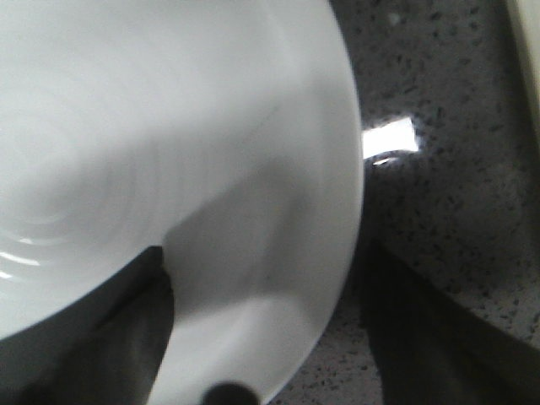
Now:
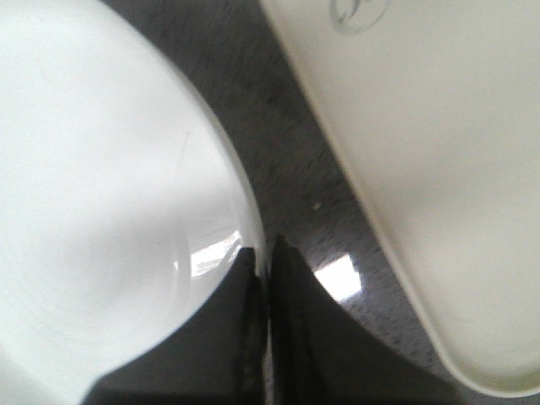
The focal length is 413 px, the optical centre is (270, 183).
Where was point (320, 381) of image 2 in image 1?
on the gripper
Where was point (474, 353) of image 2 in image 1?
out of view
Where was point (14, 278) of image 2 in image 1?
out of view
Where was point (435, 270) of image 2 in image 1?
out of view
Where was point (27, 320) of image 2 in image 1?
out of view
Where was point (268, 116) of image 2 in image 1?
out of view
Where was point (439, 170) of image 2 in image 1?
out of view
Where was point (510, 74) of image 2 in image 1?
out of view
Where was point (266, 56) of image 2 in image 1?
out of view
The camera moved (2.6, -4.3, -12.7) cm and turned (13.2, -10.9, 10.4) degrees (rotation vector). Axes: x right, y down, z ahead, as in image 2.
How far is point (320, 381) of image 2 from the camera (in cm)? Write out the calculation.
Same point in image 1: it moves with the camera, so can't triangulate
Estimated depth: about 6.0 cm
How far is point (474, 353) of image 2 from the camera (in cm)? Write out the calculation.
Same point in image 1: out of view, so can't triangulate
Estimated depth: about 21.5 cm
